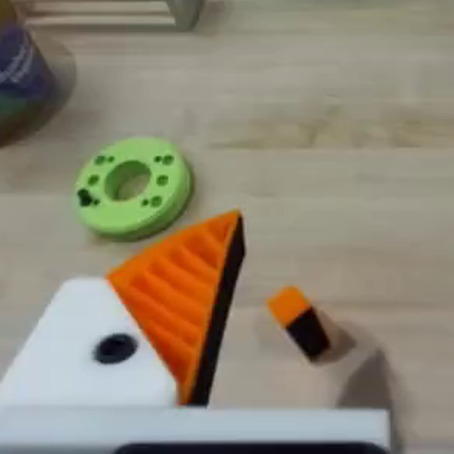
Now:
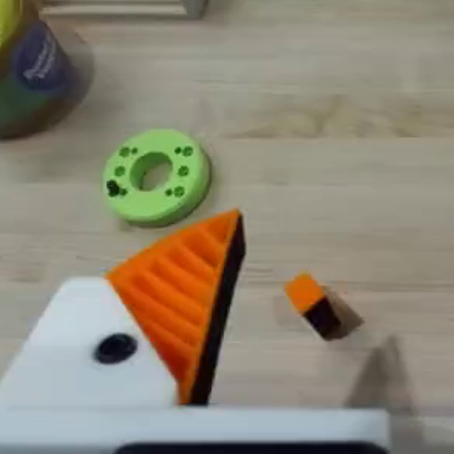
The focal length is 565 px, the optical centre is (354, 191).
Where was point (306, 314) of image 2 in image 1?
[290, 328]
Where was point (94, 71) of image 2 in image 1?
[76, 82]
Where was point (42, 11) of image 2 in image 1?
[25, 21]
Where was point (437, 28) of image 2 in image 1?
[438, 38]
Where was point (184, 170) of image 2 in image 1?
[163, 180]
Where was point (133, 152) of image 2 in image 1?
[109, 160]
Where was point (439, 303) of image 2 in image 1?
[442, 326]
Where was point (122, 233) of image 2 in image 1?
[92, 247]
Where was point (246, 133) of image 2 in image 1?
[233, 143]
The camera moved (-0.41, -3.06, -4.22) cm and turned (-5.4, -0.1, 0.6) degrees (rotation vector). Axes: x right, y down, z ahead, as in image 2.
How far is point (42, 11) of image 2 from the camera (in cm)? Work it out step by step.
Same point in image 1: (25, 21)
Lens distortion: small
Corrected for the turn = (25, 21) rotated by (5.4, 0.1, -0.6) degrees = (13, -35)
Parallax in y = -35 - 11 = -46 px
Pixels from centre = -35 - 191 = -226 px
Depth = (focal length * move down - pixels from centre * move ahead) / parallax = (565 * (-3.06) - (-226) * (-4.22)) / (-46) = (-1728.9 - 953.72) / (-46) = -2682.62 / (-46) = 58.3 cm
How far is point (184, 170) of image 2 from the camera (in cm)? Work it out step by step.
Same point in image 1: (163, 180)
Lens distortion: small
Corrected for the turn = (163, 180) rotated by (5.4, 0.1, -0.6) degrees = (163, 129)
Parallax in y = 129 - 170 = -41 px
Pixels from centre = 129 - 191 = -62 px
Depth = (focal length * move down - pixels from centre * move ahead) / parallax = (565 * (-3.06) - (-62) * (-4.22)) / (-41) = (-1728.9 - 261.64) / (-41) = -1990.54 / (-41) = 48.5 cm
